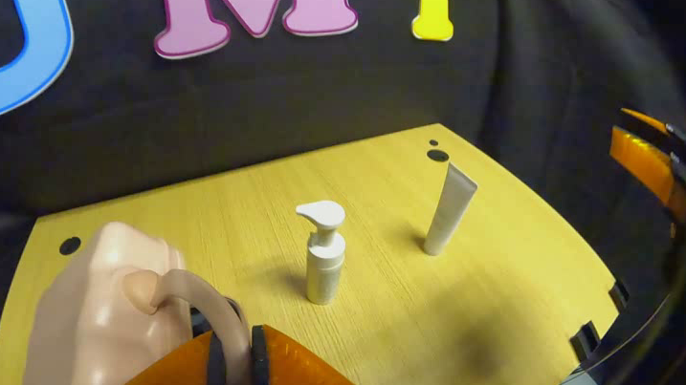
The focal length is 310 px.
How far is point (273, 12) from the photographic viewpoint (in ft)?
1.331

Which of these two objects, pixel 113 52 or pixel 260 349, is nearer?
pixel 260 349

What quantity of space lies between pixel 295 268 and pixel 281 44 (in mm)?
414

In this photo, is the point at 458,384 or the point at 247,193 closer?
the point at 458,384

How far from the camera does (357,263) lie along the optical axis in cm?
48.0

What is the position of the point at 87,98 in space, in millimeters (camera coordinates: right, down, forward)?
(-381, -173, 338)

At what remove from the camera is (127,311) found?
0.372 ft

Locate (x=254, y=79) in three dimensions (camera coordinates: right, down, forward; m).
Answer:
(-0.141, -0.220, 0.481)

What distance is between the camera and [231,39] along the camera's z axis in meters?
0.406

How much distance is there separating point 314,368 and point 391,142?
72.1 centimetres

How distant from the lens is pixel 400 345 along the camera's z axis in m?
0.366

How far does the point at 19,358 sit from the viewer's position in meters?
0.208

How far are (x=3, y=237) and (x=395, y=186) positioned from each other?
951 millimetres

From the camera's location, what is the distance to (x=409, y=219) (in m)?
0.566

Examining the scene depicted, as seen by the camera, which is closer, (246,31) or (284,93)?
(246,31)

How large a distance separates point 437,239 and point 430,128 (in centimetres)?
47.2

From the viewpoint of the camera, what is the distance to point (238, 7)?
37.1cm
